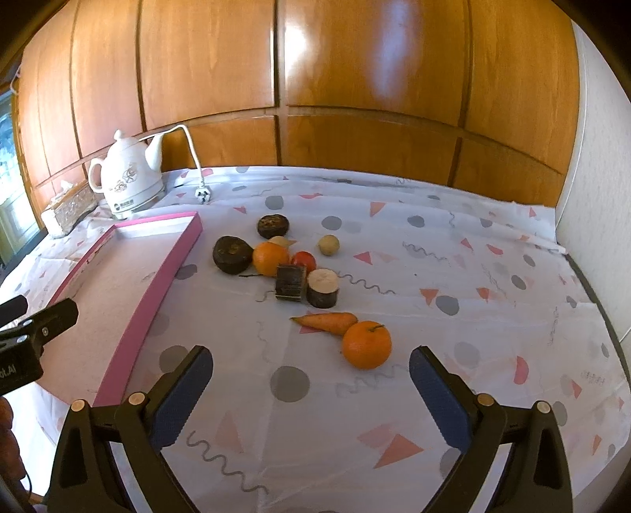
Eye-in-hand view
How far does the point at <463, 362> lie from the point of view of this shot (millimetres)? 181mm
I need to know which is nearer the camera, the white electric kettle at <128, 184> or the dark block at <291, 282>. the dark block
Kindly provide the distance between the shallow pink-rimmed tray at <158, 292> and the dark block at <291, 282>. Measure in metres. 0.142m
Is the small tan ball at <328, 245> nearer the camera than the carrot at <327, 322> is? nope
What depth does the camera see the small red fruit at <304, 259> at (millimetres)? 254mm
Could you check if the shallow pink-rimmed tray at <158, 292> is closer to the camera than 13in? yep
